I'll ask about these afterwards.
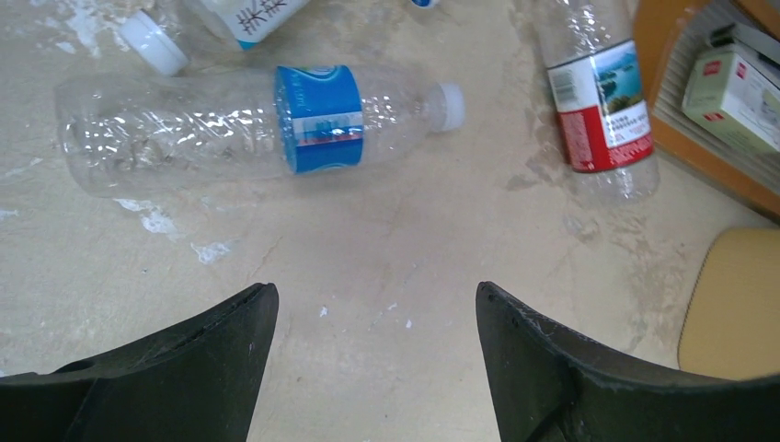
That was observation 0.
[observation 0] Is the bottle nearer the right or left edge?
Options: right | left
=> left
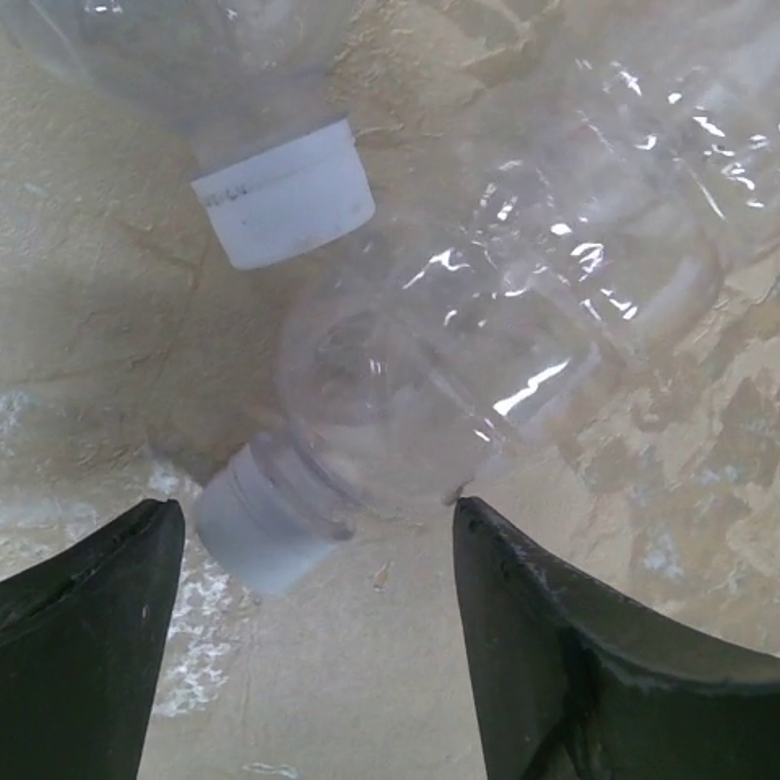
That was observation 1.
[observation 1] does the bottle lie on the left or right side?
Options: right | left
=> right
